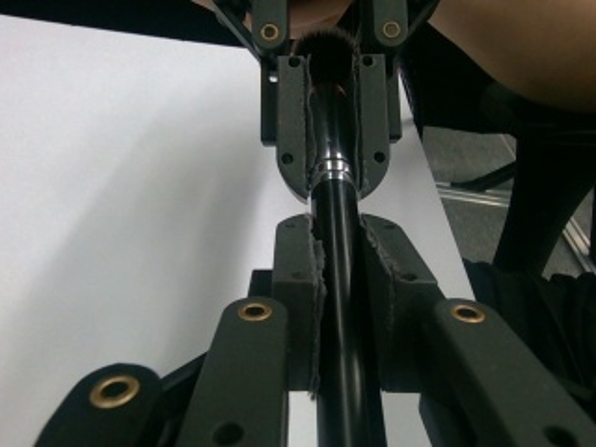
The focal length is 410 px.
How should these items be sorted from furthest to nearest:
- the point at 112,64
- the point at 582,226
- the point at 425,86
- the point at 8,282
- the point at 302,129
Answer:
the point at 582,226
the point at 425,86
the point at 112,64
the point at 8,282
the point at 302,129

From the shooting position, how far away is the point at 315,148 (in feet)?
0.325

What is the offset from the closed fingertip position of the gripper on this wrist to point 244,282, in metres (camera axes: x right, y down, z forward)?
(-0.039, 0.024, 0.104)

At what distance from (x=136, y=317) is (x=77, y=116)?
199 millimetres

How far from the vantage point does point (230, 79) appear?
15.47 inches

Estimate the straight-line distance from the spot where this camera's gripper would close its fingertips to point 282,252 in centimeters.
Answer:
3.0

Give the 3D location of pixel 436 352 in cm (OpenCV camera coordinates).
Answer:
(2.3, 2.1, 6.7)

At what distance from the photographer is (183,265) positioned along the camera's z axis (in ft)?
0.723

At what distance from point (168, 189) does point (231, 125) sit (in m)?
0.093

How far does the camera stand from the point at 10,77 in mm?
344

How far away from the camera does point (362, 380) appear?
0.257ft

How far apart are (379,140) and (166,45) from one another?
409mm

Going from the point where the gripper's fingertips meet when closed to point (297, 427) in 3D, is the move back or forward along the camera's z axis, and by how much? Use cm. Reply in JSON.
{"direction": "forward", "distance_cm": 5.3}

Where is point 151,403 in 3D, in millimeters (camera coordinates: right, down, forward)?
(-19, 24, 54)

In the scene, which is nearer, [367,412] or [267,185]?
[367,412]

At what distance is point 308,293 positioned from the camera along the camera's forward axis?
0.076 m

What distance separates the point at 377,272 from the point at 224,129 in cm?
26.6

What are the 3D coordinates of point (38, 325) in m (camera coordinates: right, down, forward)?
(-0.119, 0.047, 0.185)

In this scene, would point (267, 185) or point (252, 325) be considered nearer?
point (252, 325)

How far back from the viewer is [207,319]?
198mm

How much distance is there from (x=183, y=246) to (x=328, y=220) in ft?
0.497

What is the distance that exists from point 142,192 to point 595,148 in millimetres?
426

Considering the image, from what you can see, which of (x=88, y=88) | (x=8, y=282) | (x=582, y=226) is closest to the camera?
(x=8, y=282)

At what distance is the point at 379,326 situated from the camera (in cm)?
8.2

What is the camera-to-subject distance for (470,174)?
1.631 m

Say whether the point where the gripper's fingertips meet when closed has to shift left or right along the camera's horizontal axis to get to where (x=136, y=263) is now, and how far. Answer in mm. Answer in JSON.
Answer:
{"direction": "left", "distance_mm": 97}

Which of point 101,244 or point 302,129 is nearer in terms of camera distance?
point 302,129
